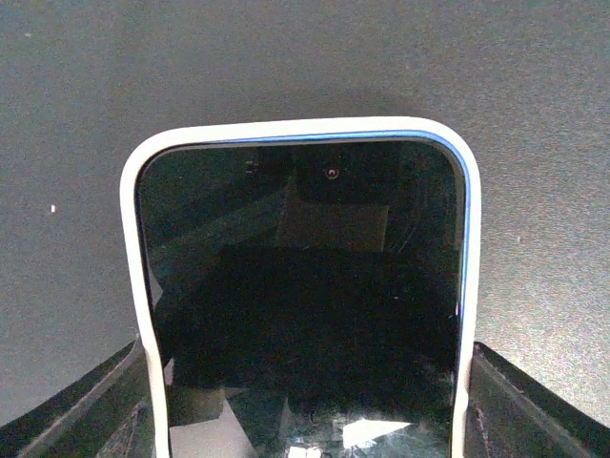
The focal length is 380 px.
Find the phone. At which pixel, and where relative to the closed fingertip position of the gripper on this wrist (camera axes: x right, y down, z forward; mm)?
[305, 285], offset (-1, -21, -13)

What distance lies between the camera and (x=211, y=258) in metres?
0.081

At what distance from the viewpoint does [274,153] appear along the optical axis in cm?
7.7

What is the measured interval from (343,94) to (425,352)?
60mm

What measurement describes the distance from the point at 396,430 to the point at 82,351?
0.082 m

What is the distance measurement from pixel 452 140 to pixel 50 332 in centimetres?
11.0

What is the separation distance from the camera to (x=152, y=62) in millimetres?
84

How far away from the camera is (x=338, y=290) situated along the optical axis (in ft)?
0.269

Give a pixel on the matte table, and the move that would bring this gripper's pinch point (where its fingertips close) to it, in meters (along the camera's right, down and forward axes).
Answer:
[94,94], offset (-0.050, -0.065, -0.010)

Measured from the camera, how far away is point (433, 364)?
0.081m

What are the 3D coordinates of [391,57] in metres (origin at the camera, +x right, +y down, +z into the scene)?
(0.019, -0.038, 0.082)

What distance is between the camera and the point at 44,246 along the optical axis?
94mm

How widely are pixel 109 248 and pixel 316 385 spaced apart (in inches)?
2.38

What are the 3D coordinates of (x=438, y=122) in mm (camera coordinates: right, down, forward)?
(29, -24, 81)

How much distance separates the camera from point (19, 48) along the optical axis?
0.278ft

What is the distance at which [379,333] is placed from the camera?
8.1 centimetres
